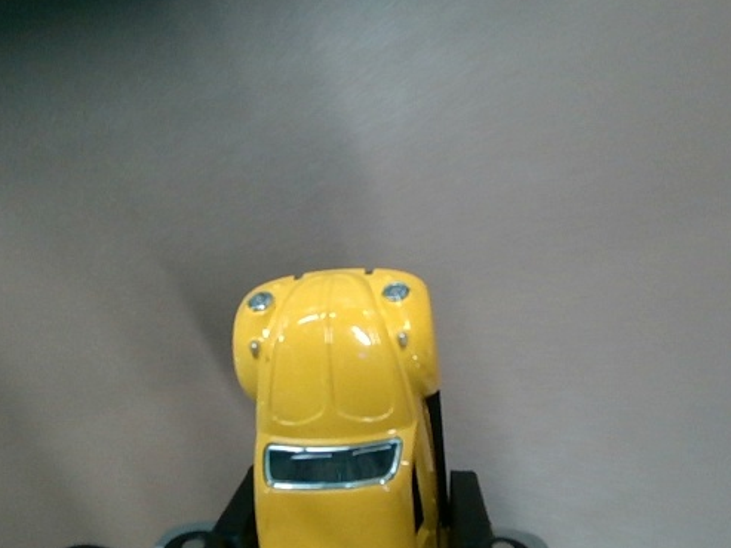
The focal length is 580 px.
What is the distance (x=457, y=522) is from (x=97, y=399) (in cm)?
16.1

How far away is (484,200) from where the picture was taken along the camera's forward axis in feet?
0.71

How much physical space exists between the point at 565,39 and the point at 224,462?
20.7 centimetres

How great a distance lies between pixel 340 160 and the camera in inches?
8.41

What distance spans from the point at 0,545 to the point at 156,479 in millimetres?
70

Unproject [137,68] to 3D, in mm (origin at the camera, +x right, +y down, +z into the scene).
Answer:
(-80, -72, 210)

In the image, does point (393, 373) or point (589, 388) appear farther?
point (589, 388)

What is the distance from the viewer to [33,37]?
20.9 centimetres

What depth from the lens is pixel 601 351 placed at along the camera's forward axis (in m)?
0.22

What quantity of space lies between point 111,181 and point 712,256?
9.04 inches

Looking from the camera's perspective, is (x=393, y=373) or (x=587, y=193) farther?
(x=587, y=193)

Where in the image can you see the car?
[337, 431]

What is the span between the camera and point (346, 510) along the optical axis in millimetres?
118

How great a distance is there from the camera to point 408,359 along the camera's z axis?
127 mm

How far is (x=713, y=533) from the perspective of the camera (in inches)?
9.20

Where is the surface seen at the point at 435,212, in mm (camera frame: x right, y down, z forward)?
(26, -23, 216)

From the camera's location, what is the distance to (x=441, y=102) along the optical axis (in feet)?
0.69

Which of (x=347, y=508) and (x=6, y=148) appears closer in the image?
(x=347, y=508)
